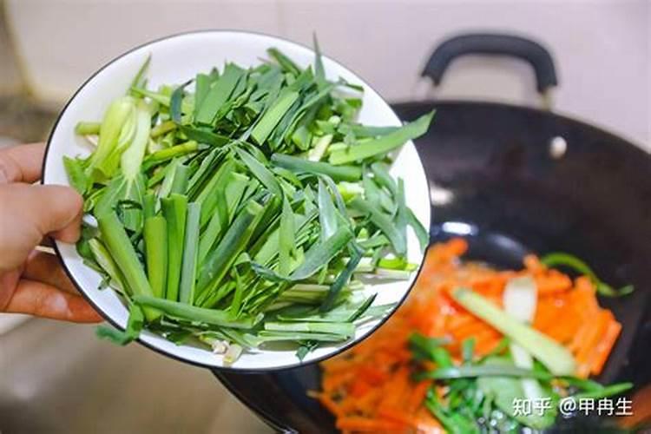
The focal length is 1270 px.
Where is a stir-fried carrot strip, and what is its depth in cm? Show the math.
Pixel: (591, 343)
Edges: (578, 375), (605, 310)
Apparent size = √((605 − 578)² + (375 − 310)²) = 70 px
True size ≈ 4.8 cm
Distance from the camera = focal length × true size / apparent size = 1270 × 4.8 / 70 = 87.1 cm
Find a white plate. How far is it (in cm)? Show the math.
Pixel: (179, 70)
Edges: (88, 81), (403, 297)
Apparent size = √((403 − 88)² + (297 − 81)²) = 382 px
True size ≈ 20.9 cm
Distance from the camera = focal length × true size / apparent size = 1270 × 20.9 / 382 = 69.5 cm
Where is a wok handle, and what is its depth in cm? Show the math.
Pixel: (494, 49)
Edges: (433, 52), (553, 59)
Apparent size = √((553 − 433)² + (59 − 52)²) = 120 px
True size ≈ 9.1 cm
Distance from the camera = focal length × true size / apparent size = 1270 × 9.1 / 120 = 96.3 cm
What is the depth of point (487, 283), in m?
0.899
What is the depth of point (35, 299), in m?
0.712
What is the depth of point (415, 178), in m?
0.701
